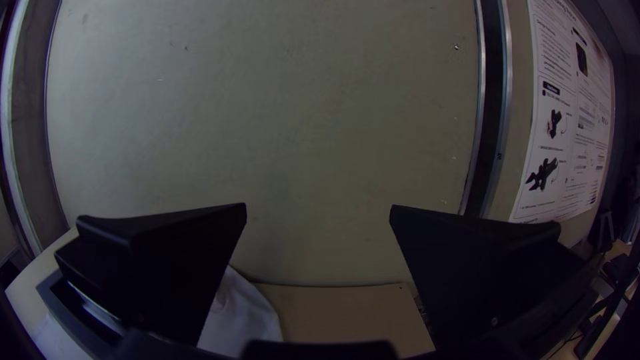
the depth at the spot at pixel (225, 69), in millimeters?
415
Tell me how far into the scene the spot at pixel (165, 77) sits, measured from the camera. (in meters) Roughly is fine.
0.41
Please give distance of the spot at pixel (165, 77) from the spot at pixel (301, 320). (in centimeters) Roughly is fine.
62
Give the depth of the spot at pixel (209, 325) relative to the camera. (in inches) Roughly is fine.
13
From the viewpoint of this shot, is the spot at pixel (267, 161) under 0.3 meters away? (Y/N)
N
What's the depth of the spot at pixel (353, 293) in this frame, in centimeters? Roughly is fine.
48
